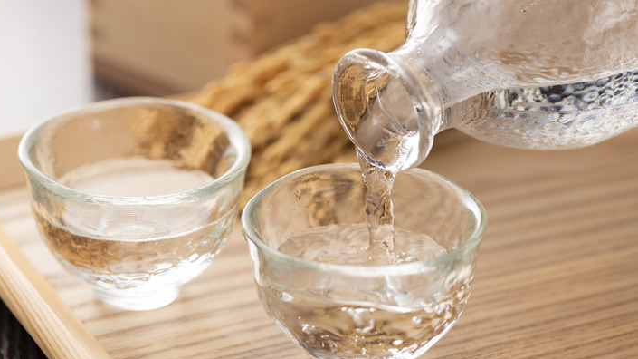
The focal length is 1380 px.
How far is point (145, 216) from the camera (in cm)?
38.8
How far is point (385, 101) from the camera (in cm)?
37.3
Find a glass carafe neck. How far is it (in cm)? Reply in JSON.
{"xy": [389, 106], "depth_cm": 37.3}
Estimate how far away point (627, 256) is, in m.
0.440
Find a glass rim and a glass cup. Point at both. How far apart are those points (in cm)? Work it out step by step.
Glass rim: pixel (364, 267), depth ≈ 33.7 cm
Glass cup: pixel (345, 276), depth ≈ 33.9 cm
Offset across the image ≈ 0.5 cm
Depth offset = 33.9 - 33.7 = 0.2 cm
Total distance = √(offset across the image² + depth offset²) = √(0.5² + 0.2²) = 0.5 cm
